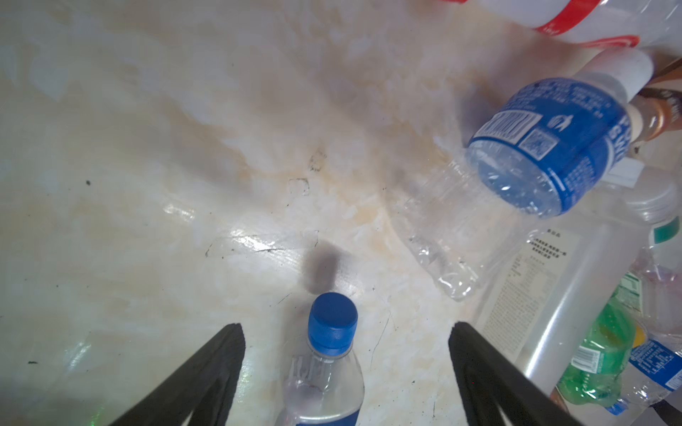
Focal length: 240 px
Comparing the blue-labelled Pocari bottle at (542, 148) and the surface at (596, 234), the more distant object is the surface at (596, 234).
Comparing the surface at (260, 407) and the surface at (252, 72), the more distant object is the surface at (260, 407).
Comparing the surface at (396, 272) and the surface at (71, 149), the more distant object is the surface at (396, 272).
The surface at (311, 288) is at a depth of 6.9 inches.
